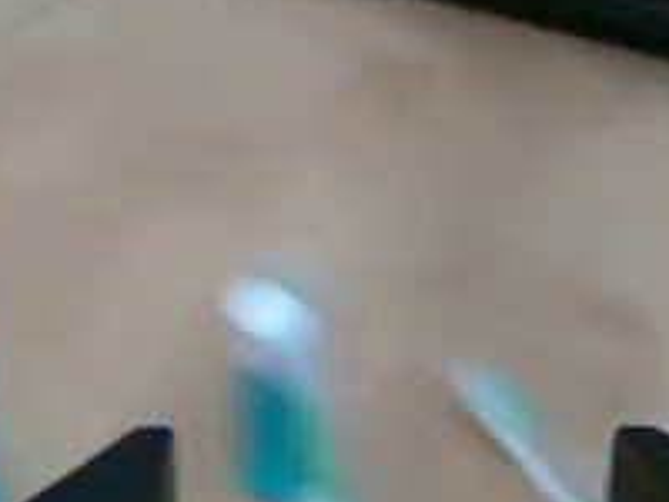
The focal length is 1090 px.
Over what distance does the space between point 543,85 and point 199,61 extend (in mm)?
192

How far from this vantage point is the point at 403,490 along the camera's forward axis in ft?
1.342

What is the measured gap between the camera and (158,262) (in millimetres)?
486

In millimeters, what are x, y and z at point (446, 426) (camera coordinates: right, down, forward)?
(44, 70, 434)

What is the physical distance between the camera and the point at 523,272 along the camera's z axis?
500 mm

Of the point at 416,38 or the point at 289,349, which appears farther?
the point at 416,38

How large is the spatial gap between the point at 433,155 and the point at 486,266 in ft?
0.264

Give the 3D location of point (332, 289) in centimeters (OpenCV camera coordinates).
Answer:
(-0.1, 1.7, 48.3)

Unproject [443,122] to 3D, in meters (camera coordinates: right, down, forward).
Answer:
(0.057, -0.068, 0.579)

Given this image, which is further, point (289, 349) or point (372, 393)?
point (372, 393)

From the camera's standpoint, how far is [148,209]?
0.512 m

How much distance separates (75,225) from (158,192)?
0.148 feet

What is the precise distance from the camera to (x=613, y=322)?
1.581 ft

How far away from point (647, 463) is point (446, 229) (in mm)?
420

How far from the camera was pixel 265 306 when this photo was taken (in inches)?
13.67

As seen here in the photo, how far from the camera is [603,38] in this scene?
644mm

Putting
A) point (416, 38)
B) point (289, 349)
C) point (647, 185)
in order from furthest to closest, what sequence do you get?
point (416, 38)
point (647, 185)
point (289, 349)

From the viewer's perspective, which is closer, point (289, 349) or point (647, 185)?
point (289, 349)

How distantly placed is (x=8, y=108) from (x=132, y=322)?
0.165m

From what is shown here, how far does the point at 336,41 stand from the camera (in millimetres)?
627

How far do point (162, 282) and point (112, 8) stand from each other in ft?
0.741

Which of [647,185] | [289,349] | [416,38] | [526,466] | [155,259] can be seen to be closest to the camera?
[289,349]

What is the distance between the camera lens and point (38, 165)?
1.730ft
